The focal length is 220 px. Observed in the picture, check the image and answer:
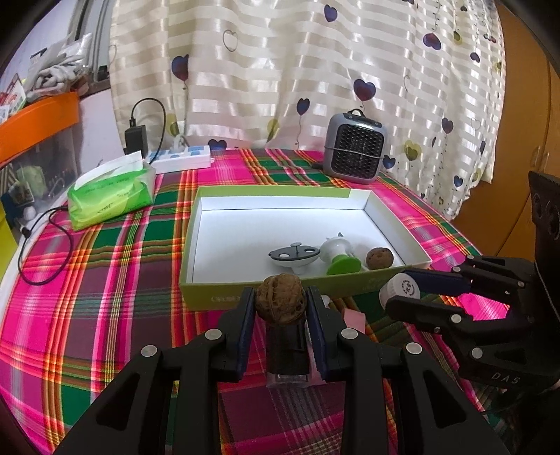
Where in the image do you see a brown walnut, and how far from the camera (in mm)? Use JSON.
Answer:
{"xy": [280, 300], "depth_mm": 104}

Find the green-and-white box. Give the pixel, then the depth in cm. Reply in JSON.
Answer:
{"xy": [217, 298], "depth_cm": 14.9}

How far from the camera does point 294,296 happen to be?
106 mm

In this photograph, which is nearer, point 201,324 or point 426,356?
point 426,356

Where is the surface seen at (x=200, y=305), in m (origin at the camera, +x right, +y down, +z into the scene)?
(-0.061, 0.052, 0.153)

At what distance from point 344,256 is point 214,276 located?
0.120 meters

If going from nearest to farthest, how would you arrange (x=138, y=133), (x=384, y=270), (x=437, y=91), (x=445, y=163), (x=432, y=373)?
(x=432, y=373), (x=384, y=270), (x=138, y=133), (x=437, y=91), (x=445, y=163)

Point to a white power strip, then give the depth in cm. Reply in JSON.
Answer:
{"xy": [182, 159], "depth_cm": 35.3}

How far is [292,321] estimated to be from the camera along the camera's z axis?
0.102 m

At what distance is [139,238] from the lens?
0.689 feet

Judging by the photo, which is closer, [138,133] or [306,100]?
[138,133]

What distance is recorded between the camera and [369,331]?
16.0 centimetres

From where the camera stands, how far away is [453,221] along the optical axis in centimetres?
78.5

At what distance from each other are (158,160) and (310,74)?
1.238 feet

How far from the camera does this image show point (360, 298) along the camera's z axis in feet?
0.616

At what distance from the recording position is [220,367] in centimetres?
6.5

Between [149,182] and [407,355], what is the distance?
1.052 feet

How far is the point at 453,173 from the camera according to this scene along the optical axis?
2.130 ft

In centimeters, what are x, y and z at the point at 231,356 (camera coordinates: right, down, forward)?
(-1.8, 4.4, 7.0)

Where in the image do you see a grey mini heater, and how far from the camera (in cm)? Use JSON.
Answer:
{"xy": [355, 152], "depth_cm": 36.2}

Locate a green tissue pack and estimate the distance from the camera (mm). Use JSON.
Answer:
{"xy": [110, 190], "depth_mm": 222}

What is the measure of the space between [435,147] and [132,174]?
958 mm
